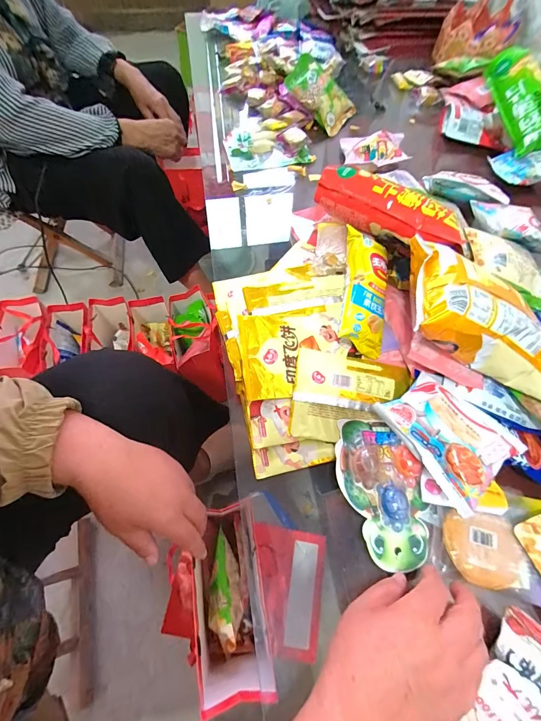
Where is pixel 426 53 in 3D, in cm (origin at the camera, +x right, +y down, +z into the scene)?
(41.8, -82.3, 88.3)

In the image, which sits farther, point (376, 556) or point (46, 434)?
point (376, 556)

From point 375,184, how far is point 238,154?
1.066 ft

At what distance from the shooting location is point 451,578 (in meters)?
0.32

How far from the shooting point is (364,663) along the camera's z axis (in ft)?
0.81

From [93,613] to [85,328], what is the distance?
1.947 feet

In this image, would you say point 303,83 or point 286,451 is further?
point 303,83

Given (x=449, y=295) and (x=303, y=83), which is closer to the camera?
(x=449, y=295)

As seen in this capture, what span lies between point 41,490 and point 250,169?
1.994 feet

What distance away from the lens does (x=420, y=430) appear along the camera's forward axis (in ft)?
1.00

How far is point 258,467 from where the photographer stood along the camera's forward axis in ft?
1.20

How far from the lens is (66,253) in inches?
44.77

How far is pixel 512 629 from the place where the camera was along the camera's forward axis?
0.959 feet

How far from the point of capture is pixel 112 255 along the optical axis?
107.9 cm

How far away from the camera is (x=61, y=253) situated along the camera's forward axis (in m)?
1.14

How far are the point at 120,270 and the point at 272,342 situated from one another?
90.7 cm

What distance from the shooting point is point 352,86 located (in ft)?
2.69

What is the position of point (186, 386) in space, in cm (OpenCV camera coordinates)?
(-12.6, 3.9, 49.0)

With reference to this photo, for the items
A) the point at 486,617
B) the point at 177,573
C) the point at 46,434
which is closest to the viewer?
the point at 46,434

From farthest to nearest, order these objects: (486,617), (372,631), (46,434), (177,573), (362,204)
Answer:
(177,573), (362,204), (486,617), (46,434), (372,631)

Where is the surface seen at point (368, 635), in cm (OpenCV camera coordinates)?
(7.7, 21.6, 25.8)

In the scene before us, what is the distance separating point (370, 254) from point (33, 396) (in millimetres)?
391

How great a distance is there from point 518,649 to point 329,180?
53.6 centimetres
